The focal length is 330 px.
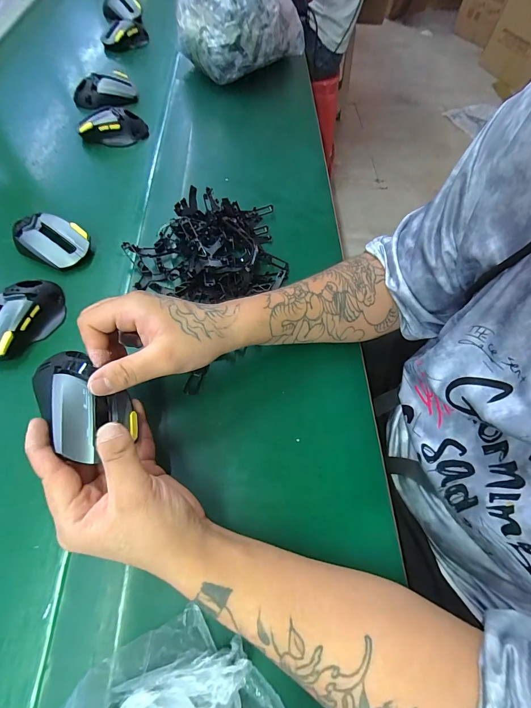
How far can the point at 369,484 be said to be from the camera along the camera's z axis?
35.1 centimetres

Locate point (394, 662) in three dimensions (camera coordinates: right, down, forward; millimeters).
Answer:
(86, 205, 217)

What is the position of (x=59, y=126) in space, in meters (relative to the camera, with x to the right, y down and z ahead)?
(-0.362, -0.398, 0.573)

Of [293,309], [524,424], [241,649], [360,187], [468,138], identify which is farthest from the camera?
[468,138]

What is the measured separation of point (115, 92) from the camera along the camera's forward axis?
0.607m

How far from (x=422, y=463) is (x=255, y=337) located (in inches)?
8.59

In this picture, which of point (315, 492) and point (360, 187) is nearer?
point (315, 492)

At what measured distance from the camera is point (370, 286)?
36.8cm

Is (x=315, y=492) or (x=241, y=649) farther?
(x=315, y=492)

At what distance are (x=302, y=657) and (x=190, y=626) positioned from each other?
9.9cm

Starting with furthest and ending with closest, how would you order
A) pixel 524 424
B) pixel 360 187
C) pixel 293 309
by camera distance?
pixel 360 187, pixel 293 309, pixel 524 424

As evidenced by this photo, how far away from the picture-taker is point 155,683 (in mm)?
226

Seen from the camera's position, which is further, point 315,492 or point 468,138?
point 468,138

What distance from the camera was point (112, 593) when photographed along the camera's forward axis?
0.891ft

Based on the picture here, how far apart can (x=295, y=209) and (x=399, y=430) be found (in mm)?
376

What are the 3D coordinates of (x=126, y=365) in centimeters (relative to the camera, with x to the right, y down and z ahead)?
(-10.9, 0.9, 25.7)

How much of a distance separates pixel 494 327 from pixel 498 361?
2.7 cm

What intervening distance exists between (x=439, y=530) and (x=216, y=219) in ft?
1.512

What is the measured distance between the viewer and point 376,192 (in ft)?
5.288

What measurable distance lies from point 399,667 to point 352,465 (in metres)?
0.164

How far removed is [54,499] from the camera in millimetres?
227

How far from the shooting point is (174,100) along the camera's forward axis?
64.4 centimetres

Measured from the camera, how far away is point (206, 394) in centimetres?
36.0
